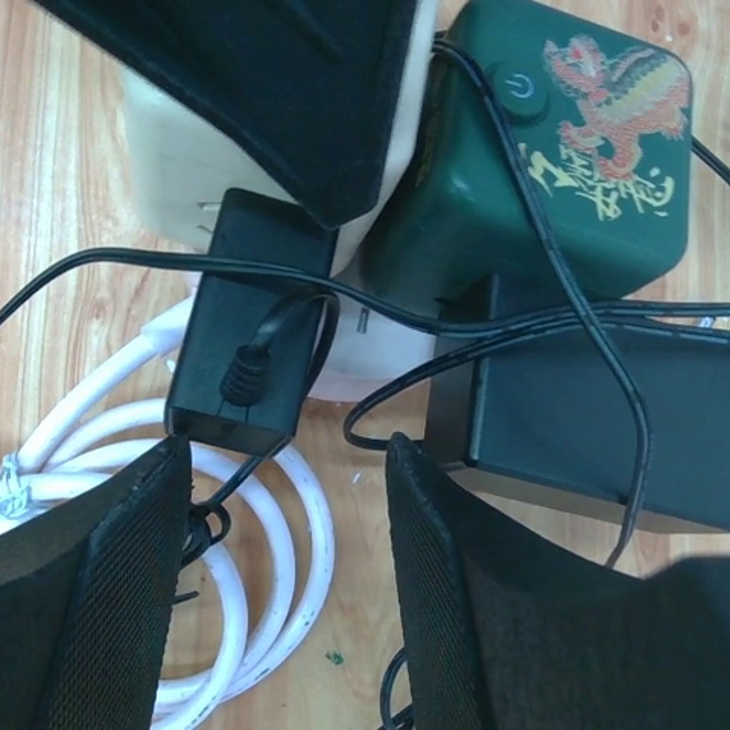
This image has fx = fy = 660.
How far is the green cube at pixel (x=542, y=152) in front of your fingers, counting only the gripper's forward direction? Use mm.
Around 35 millimeters to go.

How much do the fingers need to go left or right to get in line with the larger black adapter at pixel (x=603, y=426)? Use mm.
67 millimeters to the right, more or less.

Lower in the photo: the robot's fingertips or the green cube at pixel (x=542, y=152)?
In the photo, the robot's fingertips appear lower than the green cube at pixel (x=542, y=152).

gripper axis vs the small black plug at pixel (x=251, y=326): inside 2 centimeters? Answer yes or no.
No

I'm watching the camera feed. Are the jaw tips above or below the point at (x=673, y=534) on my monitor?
The jaw tips appear above the point at (x=673, y=534) in the picture.

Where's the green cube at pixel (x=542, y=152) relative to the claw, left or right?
Right!

